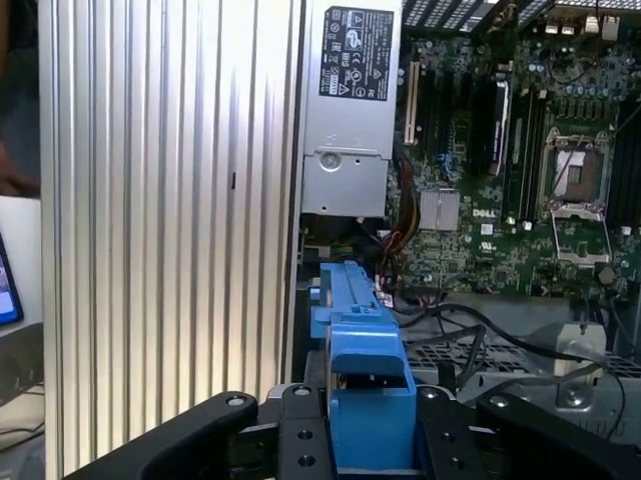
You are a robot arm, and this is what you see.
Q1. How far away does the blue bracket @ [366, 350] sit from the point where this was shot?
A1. Approx. 10.6 centimetres.

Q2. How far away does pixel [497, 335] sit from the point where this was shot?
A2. Approx. 46.6 centimetres.

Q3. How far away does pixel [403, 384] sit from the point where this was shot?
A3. Approx. 11.0 centimetres.

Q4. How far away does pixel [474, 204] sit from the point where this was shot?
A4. Approx. 45.1 centimetres.

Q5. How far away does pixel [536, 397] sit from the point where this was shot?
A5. Approx. 37.6 centimetres.

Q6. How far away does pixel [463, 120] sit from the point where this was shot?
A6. Approx. 44.2 centimetres.

